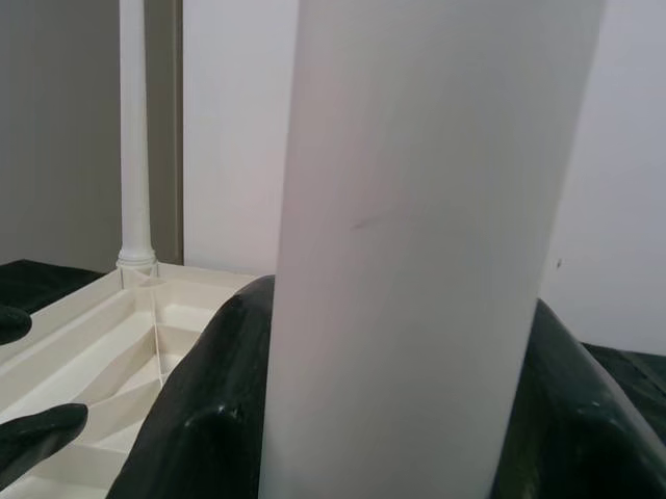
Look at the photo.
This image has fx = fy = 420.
depth from camera for the point at <118, 415>
=> 337 millimetres
The point at <430, 76> vs the point at <135, 15>, which is nearer the lens?
=> the point at <430, 76>
How far is the point at <137, 221> from me, looking through this camera?
=> 567 millimetres
So how far away from us is the point at <183, 103> in this picture?
=> 585 millimetres
what depth is the point at <99, 369> at
=> 400 millimetres
Estimate the distance between the camera and the point at <250, 329>.
=> 66 millimetres
